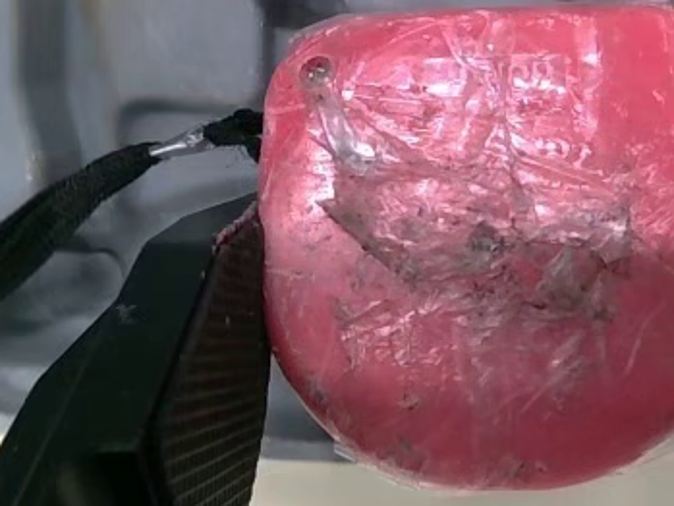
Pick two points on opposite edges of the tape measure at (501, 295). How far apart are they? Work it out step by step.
Physical size ≈ 5.4 cm
Edge pixels: (490, 11), (509, 490)
Size in pixels = √((509 − 490)² + (490 − 11)²) = 479 px
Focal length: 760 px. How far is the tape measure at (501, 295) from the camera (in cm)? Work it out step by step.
Distance = focal length × physical size ÷ size in pixels = 760 × 5.4 ÷ 479 = 8.6 cm
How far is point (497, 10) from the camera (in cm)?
9.0
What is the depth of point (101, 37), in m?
0.11
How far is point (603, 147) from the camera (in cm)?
8.5
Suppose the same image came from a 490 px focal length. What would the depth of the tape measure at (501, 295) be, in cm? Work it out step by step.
Distance = focal length × physical size ÷ size in pixels = 490 × 5.4 ÷ 479 = 5.5 cm
